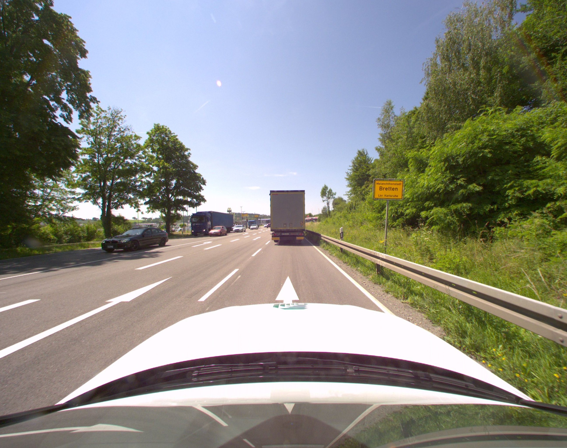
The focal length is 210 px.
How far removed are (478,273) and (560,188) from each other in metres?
3.23

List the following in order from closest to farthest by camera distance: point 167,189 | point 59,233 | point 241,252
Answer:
point 241,252
point 59,233
point 167,189

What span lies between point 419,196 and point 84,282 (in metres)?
12.7

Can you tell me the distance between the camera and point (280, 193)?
15315 millimetres

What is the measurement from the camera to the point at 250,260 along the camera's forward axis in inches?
358

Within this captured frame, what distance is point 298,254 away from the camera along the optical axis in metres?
10.8

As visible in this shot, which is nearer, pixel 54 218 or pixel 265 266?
pixel 265 266

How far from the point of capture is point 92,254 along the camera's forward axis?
12.7 m

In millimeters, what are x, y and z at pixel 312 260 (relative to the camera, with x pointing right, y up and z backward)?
(1049, -1555, -8774)

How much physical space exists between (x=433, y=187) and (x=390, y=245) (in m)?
3.80

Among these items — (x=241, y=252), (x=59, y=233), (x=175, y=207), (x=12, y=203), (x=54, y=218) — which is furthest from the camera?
(x=175, y=207)

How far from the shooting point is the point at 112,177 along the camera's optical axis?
3049 cm

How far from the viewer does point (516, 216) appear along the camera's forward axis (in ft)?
21.6

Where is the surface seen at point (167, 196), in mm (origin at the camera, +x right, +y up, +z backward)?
(-20028, 4261, -35425)

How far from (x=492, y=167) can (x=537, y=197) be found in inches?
59.6

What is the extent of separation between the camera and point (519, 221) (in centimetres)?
592

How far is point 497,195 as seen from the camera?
291 inches

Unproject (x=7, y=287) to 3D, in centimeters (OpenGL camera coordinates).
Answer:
(-727, -165, -550)

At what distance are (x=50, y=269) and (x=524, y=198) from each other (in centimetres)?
1624

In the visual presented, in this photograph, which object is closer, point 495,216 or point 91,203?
point 495,216

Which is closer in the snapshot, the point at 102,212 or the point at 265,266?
the point at 265,266

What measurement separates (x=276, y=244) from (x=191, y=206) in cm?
3129

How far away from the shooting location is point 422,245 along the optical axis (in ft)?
24.4
